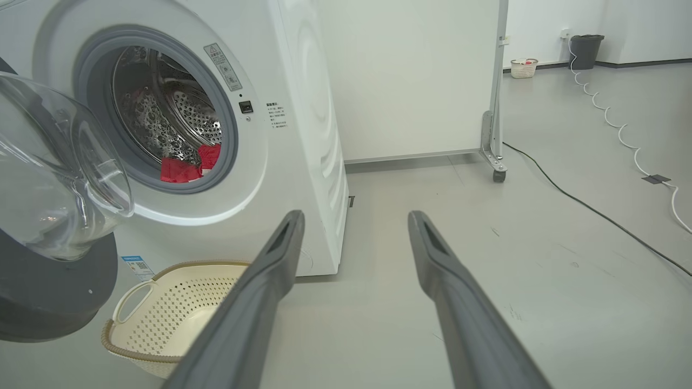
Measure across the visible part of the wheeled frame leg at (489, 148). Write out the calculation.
Real size ~ 24.7 cm
Edge pixels: (482, 119), (499, 181)
Apparent size = sqrt((499 - 482)**2 + (181 - 119)**2) = 64 px
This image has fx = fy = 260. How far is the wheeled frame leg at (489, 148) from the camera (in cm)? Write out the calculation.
Distance = focal length * real size / apparent size = 260 * 24.7 / 64 = 100.3 cm
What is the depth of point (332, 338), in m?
0.552
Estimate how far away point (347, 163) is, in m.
1.229
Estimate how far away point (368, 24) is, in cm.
87.1
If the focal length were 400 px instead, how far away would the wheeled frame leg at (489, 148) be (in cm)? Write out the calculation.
Distance = focal length * real size / apparent size = 400 * 24.7 / 64 = 154.4 cm
